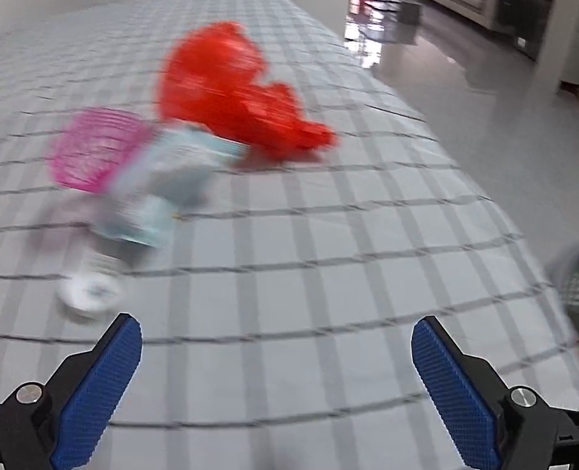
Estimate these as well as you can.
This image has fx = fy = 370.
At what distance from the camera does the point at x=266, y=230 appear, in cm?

24.5 centimetres

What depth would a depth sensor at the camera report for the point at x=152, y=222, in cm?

21.8 centimetres

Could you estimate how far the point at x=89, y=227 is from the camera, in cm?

23.7 centimetres

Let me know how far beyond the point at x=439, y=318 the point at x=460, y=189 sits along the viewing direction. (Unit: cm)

8.5 centimetres

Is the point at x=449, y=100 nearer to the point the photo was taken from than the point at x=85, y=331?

no

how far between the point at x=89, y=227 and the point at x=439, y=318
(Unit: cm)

23.9 centimetres

